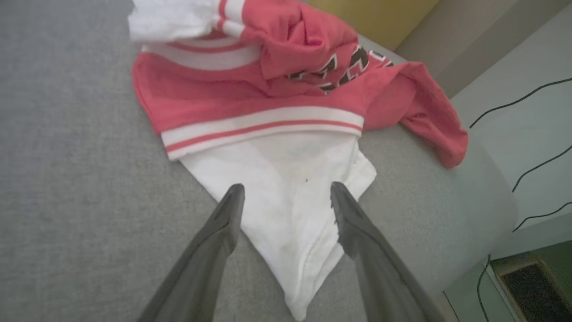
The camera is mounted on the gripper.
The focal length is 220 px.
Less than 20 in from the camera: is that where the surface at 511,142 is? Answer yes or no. no
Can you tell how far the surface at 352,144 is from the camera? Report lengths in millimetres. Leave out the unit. 178
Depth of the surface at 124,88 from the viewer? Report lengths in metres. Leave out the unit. 0.131
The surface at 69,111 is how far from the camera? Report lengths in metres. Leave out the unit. 0.111
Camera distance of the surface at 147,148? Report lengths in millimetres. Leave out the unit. 123
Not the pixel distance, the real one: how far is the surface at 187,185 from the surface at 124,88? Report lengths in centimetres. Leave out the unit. 7.4
